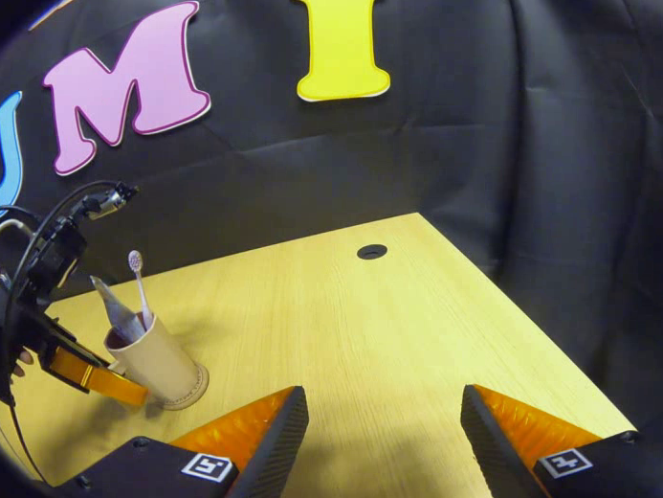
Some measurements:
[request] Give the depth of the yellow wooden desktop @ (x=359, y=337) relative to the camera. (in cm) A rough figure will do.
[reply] 35 cm.
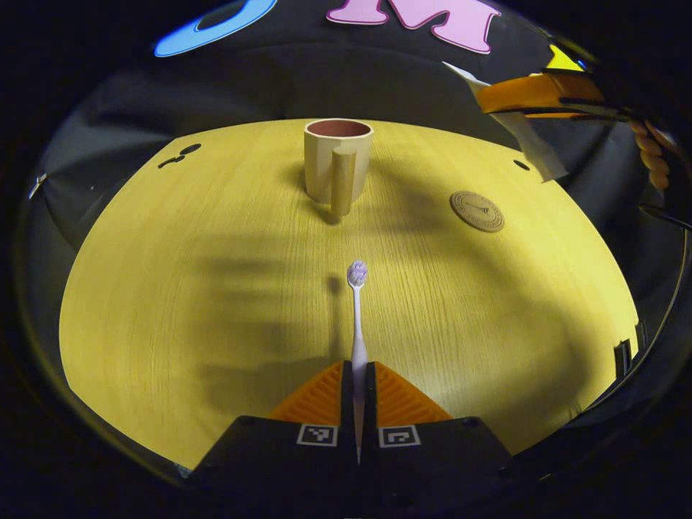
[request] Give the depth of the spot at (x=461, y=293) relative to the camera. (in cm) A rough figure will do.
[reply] 21 cm.
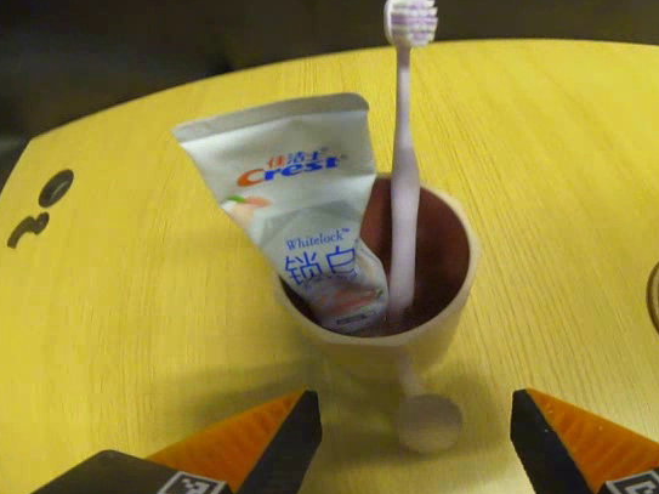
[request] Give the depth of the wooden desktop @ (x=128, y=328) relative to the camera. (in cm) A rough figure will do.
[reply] 22 cm.
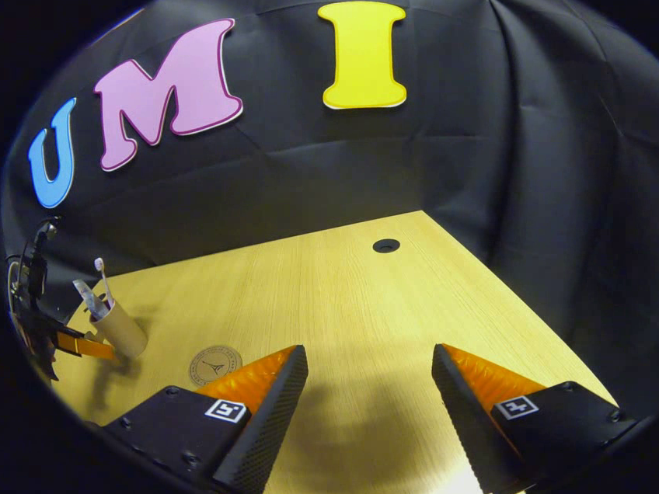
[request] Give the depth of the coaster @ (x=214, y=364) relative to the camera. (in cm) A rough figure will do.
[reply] 29 cm.
